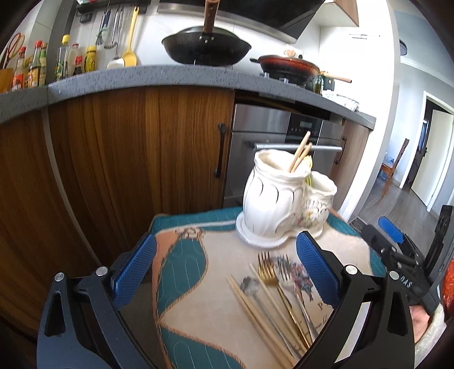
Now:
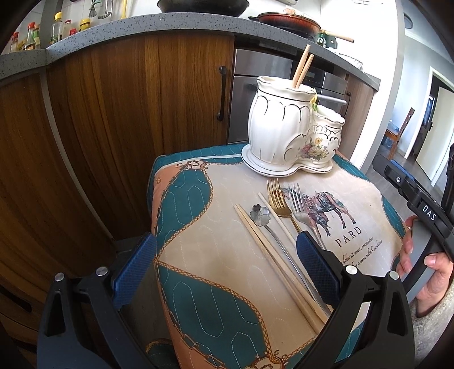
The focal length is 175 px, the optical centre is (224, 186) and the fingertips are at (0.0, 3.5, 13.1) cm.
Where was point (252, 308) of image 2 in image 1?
[239, 362]
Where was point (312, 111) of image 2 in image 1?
[306, 186]
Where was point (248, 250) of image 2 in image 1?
[237, 316]
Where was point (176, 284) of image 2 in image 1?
[176, 342]
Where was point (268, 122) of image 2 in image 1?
[261, 204]
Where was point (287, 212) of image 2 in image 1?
[274, 282]
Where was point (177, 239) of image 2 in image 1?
[176, 306]
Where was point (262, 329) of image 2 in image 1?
out of view
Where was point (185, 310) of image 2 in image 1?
[184, 364]
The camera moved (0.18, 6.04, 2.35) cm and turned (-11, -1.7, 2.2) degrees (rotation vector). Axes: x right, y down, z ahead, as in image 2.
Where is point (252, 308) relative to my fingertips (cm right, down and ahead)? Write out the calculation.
Same point in image 1: (239, 362)
Lens distortion: too large to triangulate
Depth by eye ≈ 13.6 cm
Right of the camera ≈ 2.7 cm
Down from the camera ≈ 11.7 cm
Offset = (right, down, depth) - fingertips = (2.7, 11.7, 13.6) - (0.0, 3.5, 13.1) = (2.7, 8.2, 0.5) cm
Would the fingertips close on that exact spot? no
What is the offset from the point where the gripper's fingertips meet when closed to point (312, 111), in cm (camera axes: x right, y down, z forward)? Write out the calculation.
Same point in image 1: (306, 186)
Lens distortion: too large to triangulate
Depth by eye ≈ 22.6 cm
Right of the camera ≈ 13.5 cm
Down from the camera ≈ -11.4 cm
Offset = (right, down, depth) - fingertips = (13.5, -11.4, 22.6) - (0.0, 3.5, 13.1) = (13.5, -14.9, 9.5) cm
Would the fingertips close on that exact spot? no
